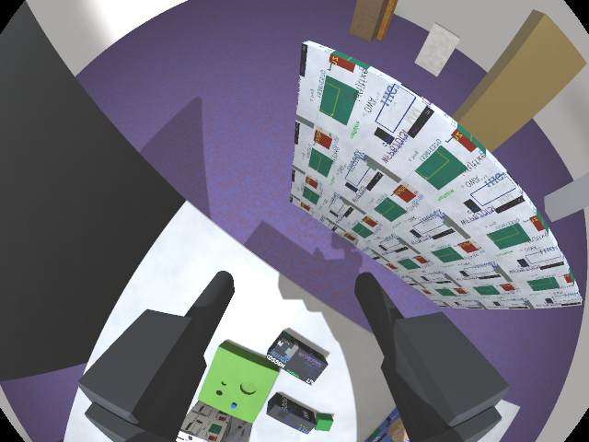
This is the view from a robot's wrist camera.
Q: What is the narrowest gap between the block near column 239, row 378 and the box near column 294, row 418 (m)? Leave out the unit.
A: 0.009
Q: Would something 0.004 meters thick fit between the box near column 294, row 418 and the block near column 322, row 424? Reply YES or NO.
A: YES.
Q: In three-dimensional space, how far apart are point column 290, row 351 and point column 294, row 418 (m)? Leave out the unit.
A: 0.108
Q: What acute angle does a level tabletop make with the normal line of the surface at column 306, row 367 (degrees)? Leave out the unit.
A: 90
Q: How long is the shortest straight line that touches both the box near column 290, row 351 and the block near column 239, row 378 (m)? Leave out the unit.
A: 0.009
